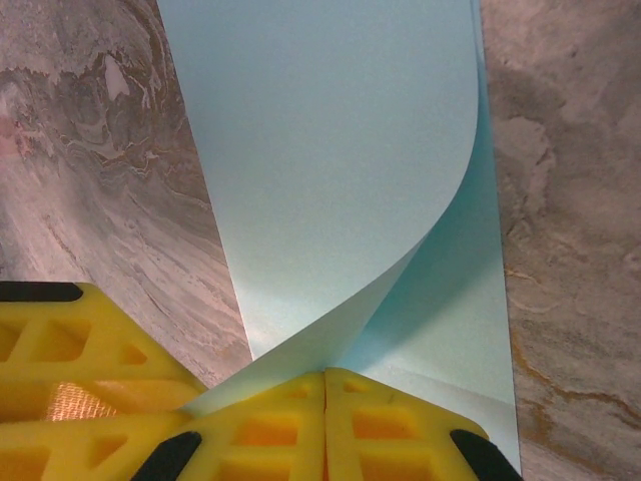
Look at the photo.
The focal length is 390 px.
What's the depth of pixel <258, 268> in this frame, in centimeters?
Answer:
About 13.6 cm
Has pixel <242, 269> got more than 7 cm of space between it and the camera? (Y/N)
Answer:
Y
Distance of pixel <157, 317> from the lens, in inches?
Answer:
About 8.5 in
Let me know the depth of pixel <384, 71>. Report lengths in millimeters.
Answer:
About 83 mm
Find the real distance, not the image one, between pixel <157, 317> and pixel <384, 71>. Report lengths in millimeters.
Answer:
About 188 mm
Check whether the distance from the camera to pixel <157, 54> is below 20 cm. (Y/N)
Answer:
Y
